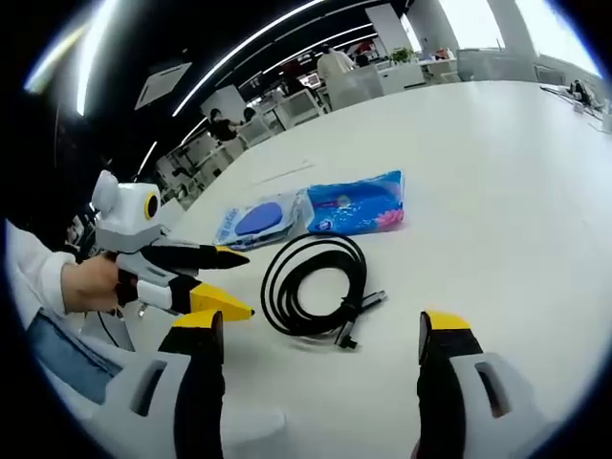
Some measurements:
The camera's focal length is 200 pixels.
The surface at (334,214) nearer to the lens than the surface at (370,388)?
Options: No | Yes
No
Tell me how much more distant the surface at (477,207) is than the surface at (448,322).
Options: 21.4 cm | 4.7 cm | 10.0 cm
10.0 cm
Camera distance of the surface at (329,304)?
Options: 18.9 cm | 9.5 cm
18.9 cm
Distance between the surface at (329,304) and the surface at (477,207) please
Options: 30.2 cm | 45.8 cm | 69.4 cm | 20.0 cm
20.0 cm
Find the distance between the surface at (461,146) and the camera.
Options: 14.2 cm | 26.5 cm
26.5 cm
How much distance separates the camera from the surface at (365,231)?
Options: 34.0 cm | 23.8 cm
23.8 cm
